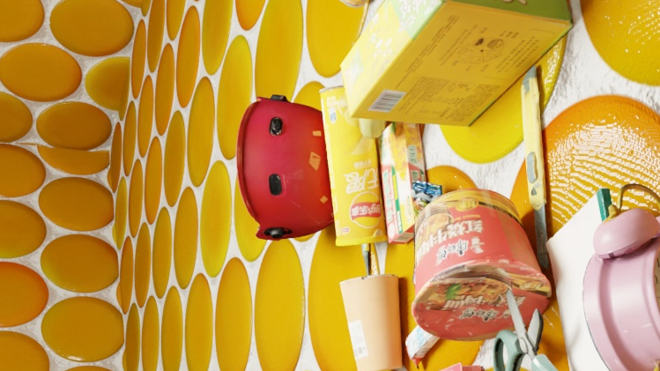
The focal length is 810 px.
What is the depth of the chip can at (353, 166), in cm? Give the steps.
Opposite edges: (342, 87), (360, 244)
Actual span parallel to the image plane: about 21.5 cm
Apparent span = sqrt((360 - 342)^2 + (244 - 87)^2) = 158 px
Depth = focal length * actual span / apparent span = 810 * 21.5 / 158 = 110.2 cm
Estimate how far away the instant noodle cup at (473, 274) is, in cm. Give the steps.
Opposite edges: (478, 188), (478, 340)
Actual span parallel to the image plane: about 15.4 cm
Apparent span = 340 - 188 = 152 px
Depth = focal length * actual span / apparent span = 810 * 15.4 / 152 = 82.1 cm
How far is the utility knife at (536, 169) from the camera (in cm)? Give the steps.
Opposite edges: (531, 67), (544, 271)
Actual span parallel to the image plane: about 20.8 cm
Apparent span = sqrt((544 - 531)^2 + (271 - 67)^2) = 204 px
Depth = focal length * actual span / apparent span = 810 * 20.8 / 204 = 82.6 cm
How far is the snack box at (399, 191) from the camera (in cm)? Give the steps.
Opposite edges: (399, 122), (408, 242)
Actual span parallel to the image plane: about 15.6 cm
Apparent span = sqrt((408 - 399)^2 + (242 - 122)^2) = 120 px
Depth = focal length * actual span / apparent span = 810 * 15.6 / 120 = 105.3 cm
